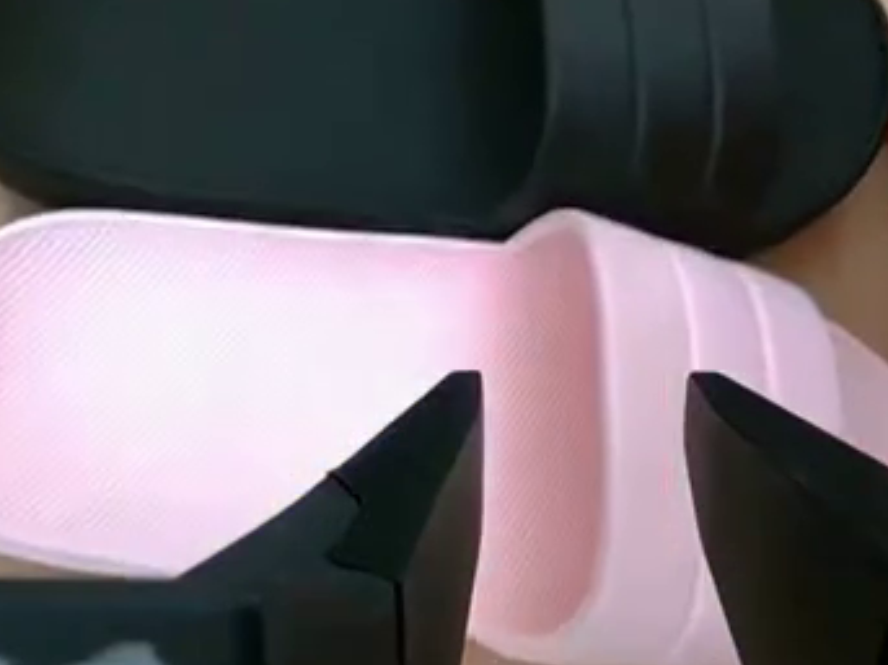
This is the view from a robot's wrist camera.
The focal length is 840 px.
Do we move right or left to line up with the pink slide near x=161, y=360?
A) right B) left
B
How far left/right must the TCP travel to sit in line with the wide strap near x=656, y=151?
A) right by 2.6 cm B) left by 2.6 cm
A
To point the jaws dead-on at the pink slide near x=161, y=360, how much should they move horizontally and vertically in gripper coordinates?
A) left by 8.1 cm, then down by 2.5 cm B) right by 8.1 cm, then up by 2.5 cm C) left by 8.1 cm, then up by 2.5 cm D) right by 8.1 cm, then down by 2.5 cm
A
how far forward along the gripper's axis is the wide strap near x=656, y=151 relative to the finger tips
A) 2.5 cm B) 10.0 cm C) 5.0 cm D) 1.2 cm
B
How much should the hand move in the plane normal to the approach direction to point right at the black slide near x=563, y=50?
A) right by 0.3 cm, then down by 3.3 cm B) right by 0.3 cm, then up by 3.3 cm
B
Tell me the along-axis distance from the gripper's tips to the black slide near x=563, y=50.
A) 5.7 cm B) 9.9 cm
B
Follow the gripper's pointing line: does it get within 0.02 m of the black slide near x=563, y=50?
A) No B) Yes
A
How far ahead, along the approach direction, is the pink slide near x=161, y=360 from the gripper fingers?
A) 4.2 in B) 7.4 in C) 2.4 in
C
